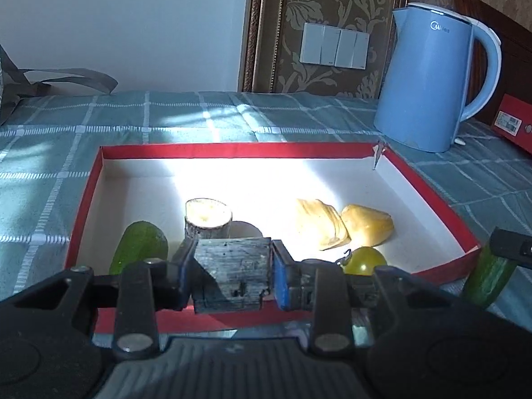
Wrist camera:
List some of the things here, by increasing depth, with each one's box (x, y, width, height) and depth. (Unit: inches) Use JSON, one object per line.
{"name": "green avocado", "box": [461, 244, 56, 65], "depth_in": 7.0}
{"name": "green avocado", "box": [109, 221, 59, 54], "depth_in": 7.7}
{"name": "green tomato", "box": [343, 246, 45, 30], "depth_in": 8.2}
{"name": "round wood piece", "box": [185, 198, 47, 41], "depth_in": 8.9}
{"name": "yellow jackfruit piece", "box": [296, 199, 54, 52], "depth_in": 10.0}
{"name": "yellow jackfruit piece", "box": [341, 204, 53, 43], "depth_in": 10.1}
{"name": "white box with red rim", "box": [65, 143, 415, 190], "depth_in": 13.0}
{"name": "blue electric kettle", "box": [375, 3, 127, 150], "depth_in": 18.3}

